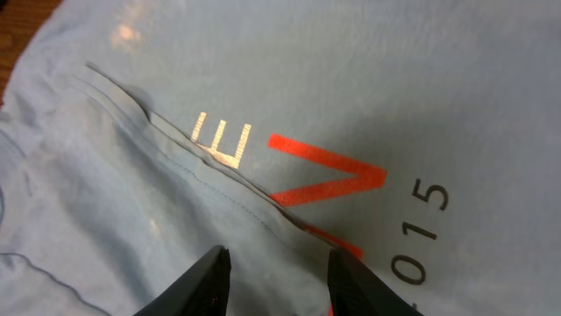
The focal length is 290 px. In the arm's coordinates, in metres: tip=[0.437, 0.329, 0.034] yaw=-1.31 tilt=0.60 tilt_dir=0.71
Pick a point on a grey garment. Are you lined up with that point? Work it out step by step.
Grey garment: at (408, 83)
Spot straight below the gripper: (301, 241)
Gap right in the image ≈ 0.048 m
Gap up in the image ≈ 0.071 m
Image right, in the arm's axes = (cos(yaw), sin(yaw)) = (cos(-1.31), sin(-1.31)) = (0.258, -0.966)
Image up, in the arm's axes = (-sin(yaw), cos(yaw)) = (0.966, 0.258)
Move = gap right · image right + gap up · image up = 0.048 · (0.258, -0.966) + 0.071 · (0.966, 0.258) = (0.081, -0.028) m
Goal = tip + move = (0.437, 0.329) + (0.081, -0.028) = (0.518, 0.301) m
Distance to move = √(0.081² + (-0.028)²) = 0.086 m
Lined up (within 0.02 m)? 0.086 ≥ 0.02, so no
